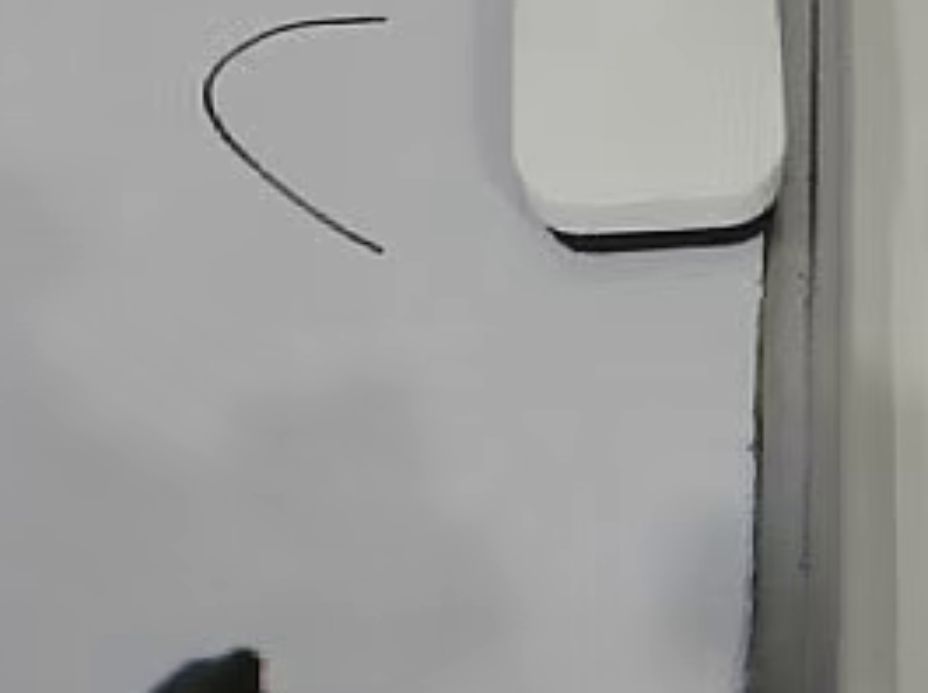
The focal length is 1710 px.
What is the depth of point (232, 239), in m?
0.419
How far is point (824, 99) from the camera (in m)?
0.438
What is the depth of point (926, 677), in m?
0.365
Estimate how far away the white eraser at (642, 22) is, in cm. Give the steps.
Real span ≈ 6.3 cm
Endpoints: (516, 22), (775, 22)
Span in the image = 775 − 516 = 259 px
Depth = focal length × real span / span in the image = 1710 × 6.3 / 259 = 41.6 cm
